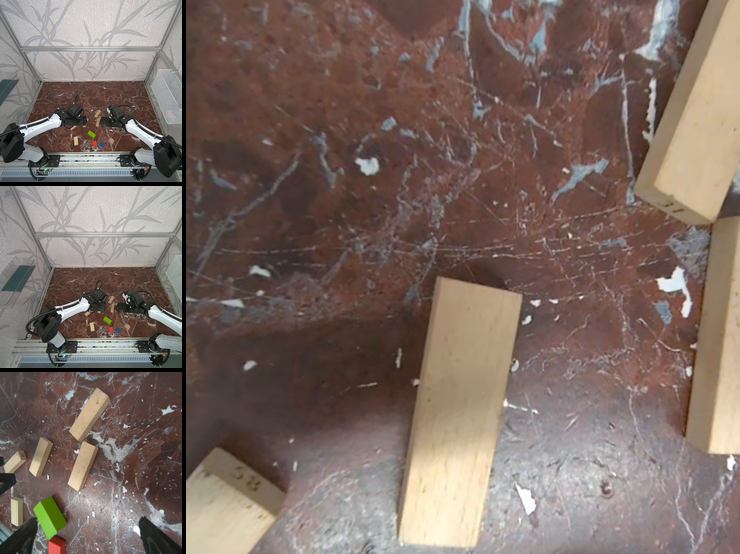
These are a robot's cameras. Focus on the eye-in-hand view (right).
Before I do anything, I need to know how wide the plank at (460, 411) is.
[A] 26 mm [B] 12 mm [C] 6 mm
A
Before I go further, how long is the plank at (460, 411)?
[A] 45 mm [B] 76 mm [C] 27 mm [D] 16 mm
B
